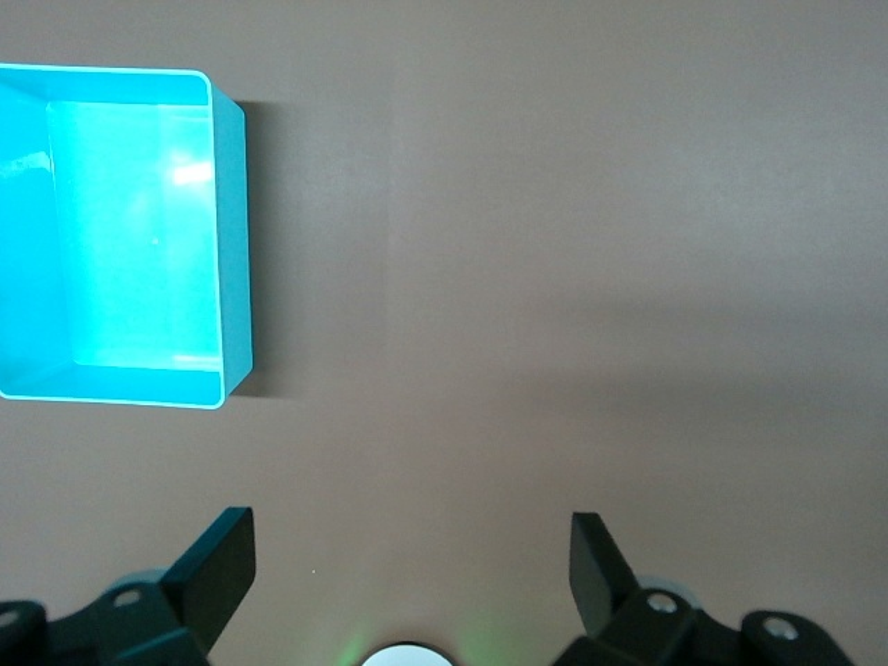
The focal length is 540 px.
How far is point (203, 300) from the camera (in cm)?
62.5
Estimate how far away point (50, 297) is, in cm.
61.6
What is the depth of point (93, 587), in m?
0.707
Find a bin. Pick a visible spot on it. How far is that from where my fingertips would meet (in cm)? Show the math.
Where the fingertips would meet: at (414, 542), depth ≈ 16.4 cm
Bin: at (233, 250), depth ≈ 57.2 cm
Ahead = object depth - fingertip depth = 57.2 - 16.4 = 40.8 cm
Right of the fingertips ≈ -21.9 cm
Down from the fingertips ≈ -15.7 cm
Total distance = √(ahead² + right² + down²) = √(40.8² + (-21.9)² + (-15.7)²) = 48.9 cm
